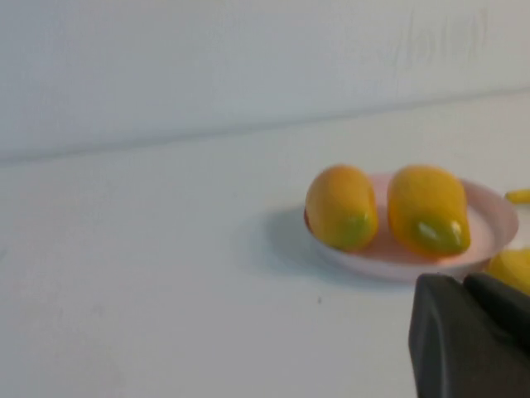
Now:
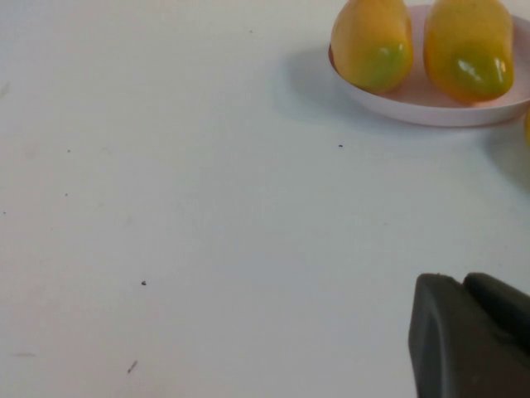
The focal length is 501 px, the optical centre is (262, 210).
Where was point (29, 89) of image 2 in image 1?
[24, 254]
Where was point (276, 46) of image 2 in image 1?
[256, 207]
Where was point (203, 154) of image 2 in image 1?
[190, 315]
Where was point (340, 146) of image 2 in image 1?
[319, 299]
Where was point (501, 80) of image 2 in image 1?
[459, 242]
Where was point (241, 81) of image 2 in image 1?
[225, 241]
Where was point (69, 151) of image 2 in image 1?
[60, 316]
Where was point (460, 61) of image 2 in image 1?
[421, 224]
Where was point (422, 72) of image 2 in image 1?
[389, 231]
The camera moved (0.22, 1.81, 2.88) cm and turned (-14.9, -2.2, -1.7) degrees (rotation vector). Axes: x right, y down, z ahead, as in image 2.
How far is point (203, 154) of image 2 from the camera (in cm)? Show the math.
In image 1: (190, 315)
Lens distortion: small
Without the rotation = (190, 315) rotated by (14.9, 2.2, 1.7) degrees = (210, 181)
Disparity in y = 181 - 154 = 27 px
Pixels from centre = 181 - 210 = -29 px
Depth = (focal length * move down - pixels from centre * move ahead) / disparity = (501 * 1.81 - (-29) * 2.88) / 27 = (906.81 - (-83.52)) / 27 = 990.33 / 27 = 36.7 cm
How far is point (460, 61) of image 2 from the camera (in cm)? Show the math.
In image 1: (421, 224)
Lens distortion: small
Without the rotation = (421, 224) rotated by (14.9, 2.2, 1.7) degrees = (448, 96)
Disparity in y = 96 - 61 = 35 px
Pixels from centre = 96 - 210 = -114 px
Depth = (focal length * move down - pixels from centre * move ahead) / disparity = (501 * 1.81 - (-114) * 2.88) / 35 = (906.81 - (-328.32)) / 35 = 1235.13 / 35 = 35.3 cm
